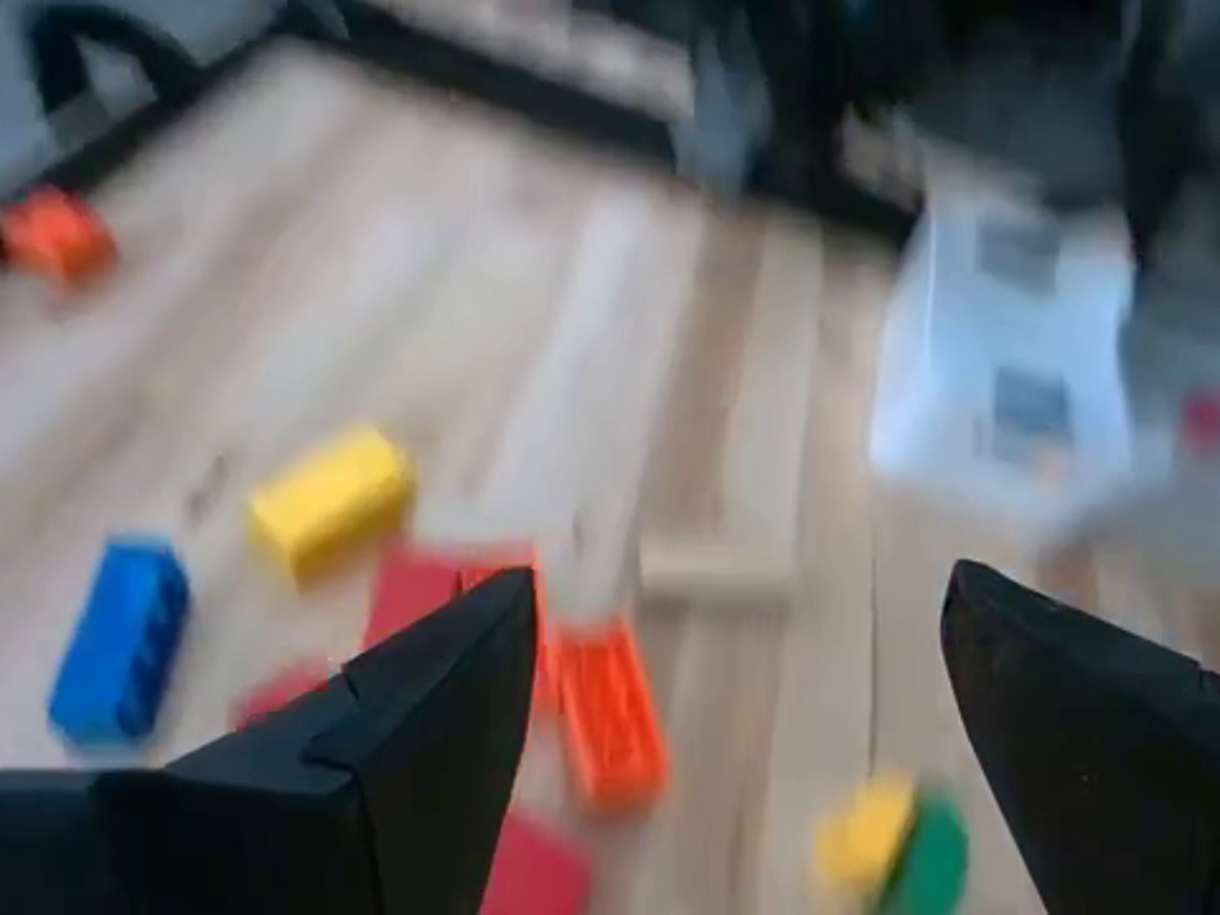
Need depth of the blue brick from the camera. Approx. 27.0 cm
At what distance from the camera does the red block at pixel [537, 873] appear? Approx. 26.0 cm
What does the blue brick measure across? Approx. 3.1 cm
